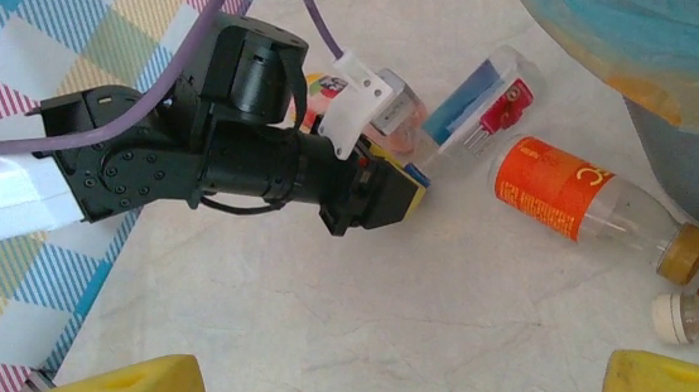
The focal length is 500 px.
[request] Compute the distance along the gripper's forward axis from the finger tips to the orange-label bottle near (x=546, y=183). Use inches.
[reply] The orange-label bottle near (x=546, y=183): 10.4 inches.
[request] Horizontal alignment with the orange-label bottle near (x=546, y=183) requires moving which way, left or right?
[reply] Confirmed: right.
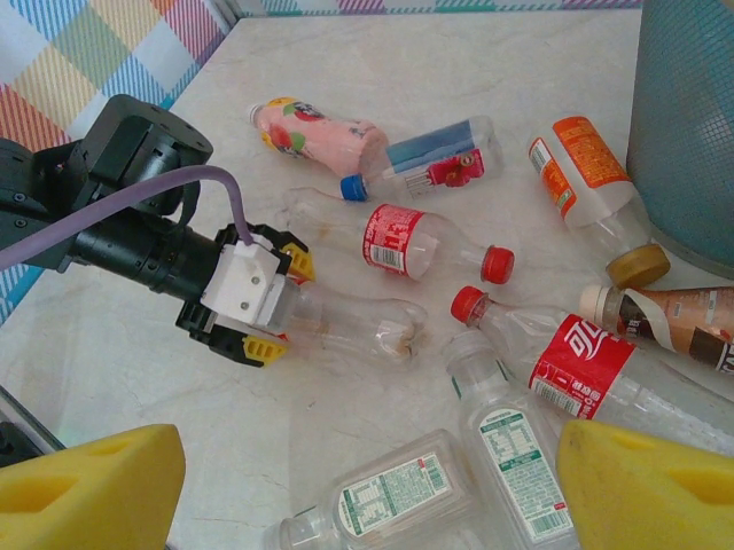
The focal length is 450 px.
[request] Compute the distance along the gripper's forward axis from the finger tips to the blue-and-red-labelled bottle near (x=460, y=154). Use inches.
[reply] The blue-and-red-labelled bottle near (x=460, y=154): 14.3 inches.
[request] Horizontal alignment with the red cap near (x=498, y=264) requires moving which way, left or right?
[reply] Confirmed: right.
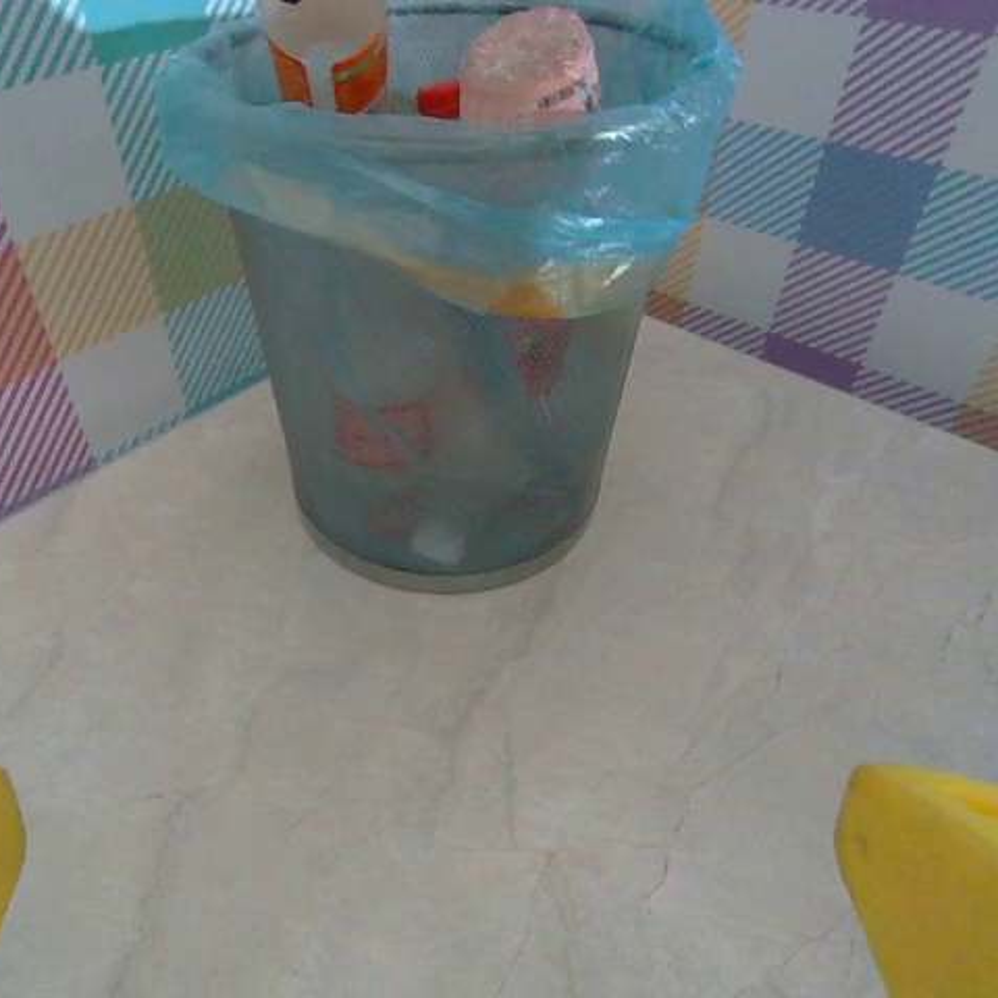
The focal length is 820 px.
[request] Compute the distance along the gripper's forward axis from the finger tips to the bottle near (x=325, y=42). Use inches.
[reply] The bottle near (x=325, y=42): 16.2 inches.
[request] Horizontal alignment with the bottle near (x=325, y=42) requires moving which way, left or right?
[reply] Confirmed: left.
